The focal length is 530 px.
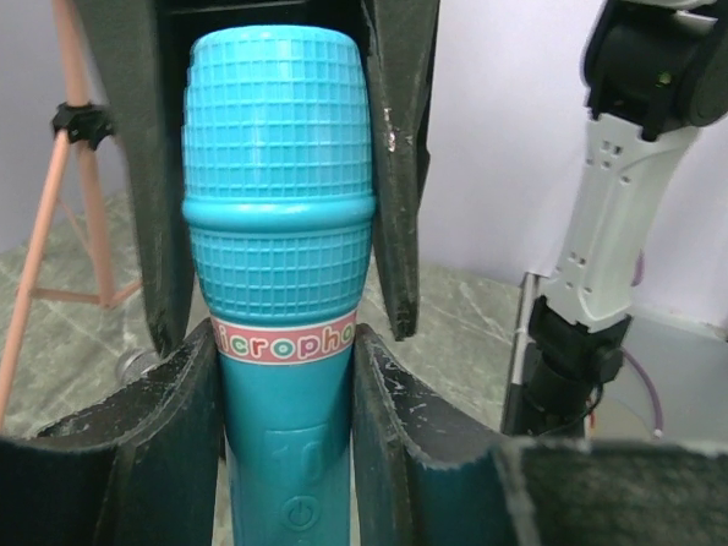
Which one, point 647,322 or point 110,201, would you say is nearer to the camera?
point 647,322

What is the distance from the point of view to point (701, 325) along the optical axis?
31.67 inches

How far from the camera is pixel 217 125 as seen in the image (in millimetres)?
103

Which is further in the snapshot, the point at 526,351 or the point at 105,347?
the point at 526,351

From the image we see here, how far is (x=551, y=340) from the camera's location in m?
0.542

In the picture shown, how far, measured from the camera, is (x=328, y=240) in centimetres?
10.7

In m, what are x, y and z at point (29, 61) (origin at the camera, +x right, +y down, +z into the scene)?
(-0.456, -0.288, 0.674)

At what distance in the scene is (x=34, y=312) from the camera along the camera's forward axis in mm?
619

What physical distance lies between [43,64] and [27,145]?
11.5 cm

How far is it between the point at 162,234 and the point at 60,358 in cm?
54.8

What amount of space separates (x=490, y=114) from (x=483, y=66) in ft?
0.215

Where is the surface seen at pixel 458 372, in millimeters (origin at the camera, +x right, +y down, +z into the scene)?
(111, 120, 649)

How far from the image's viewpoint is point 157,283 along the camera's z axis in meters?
0.118

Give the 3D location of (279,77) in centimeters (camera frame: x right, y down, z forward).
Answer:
(-1.6, -3.7, 9.8)

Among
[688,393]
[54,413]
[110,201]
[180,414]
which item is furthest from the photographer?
[110,201]

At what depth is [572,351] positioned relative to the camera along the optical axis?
1.716 feet

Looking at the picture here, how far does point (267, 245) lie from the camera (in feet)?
0.338

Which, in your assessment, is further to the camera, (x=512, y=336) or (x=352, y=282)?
(x=512, y=336)

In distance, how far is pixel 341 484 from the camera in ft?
0.106

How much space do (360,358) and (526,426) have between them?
51.5 centimetres

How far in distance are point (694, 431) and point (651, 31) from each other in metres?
0.458

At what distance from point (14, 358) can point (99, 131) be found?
0.732 feet

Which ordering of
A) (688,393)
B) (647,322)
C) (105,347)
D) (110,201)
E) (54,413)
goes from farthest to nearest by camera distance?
(110,201) > (647,322) > (688,393) > (105,347) > (54,413)
